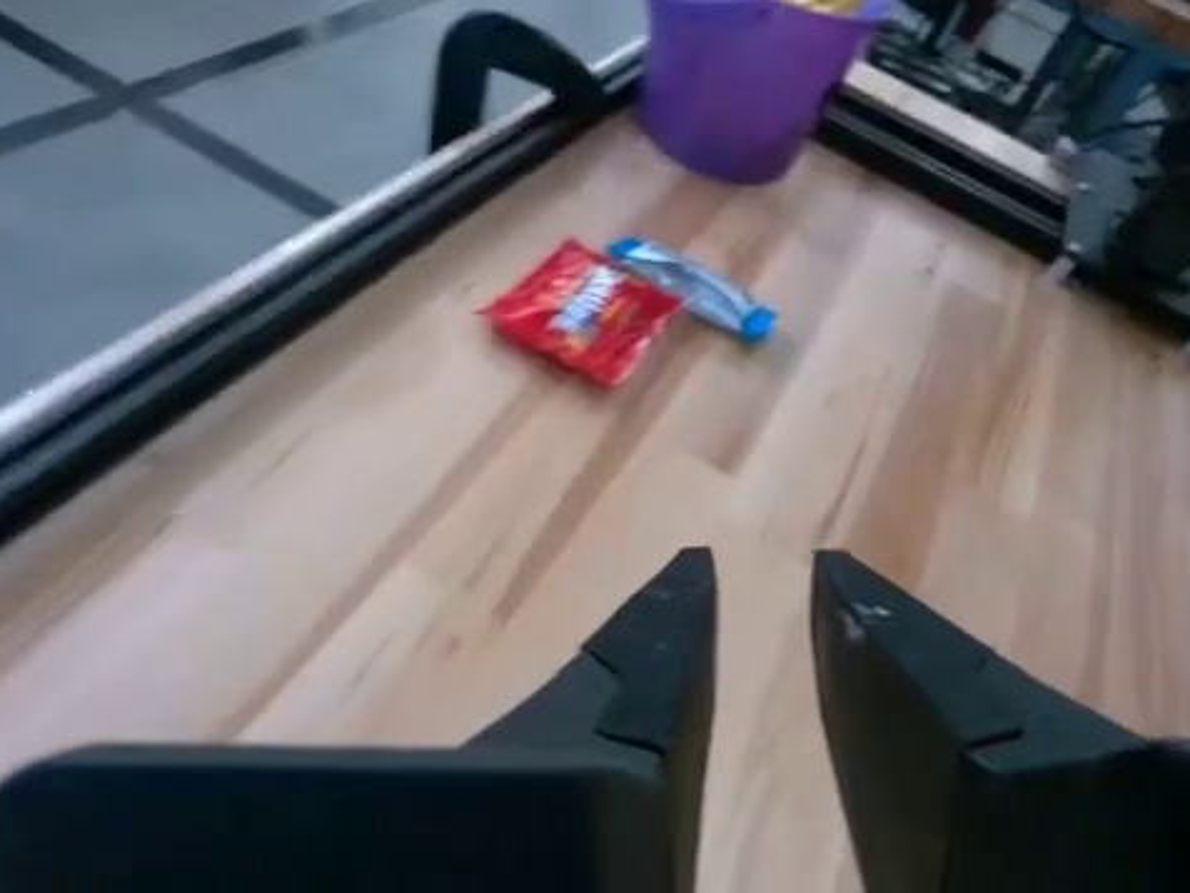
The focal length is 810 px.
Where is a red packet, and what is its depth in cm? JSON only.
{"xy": [582, 310], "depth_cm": 37.8}
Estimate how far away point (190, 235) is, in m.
1.51
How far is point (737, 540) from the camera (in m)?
0.33
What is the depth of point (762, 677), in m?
0.29
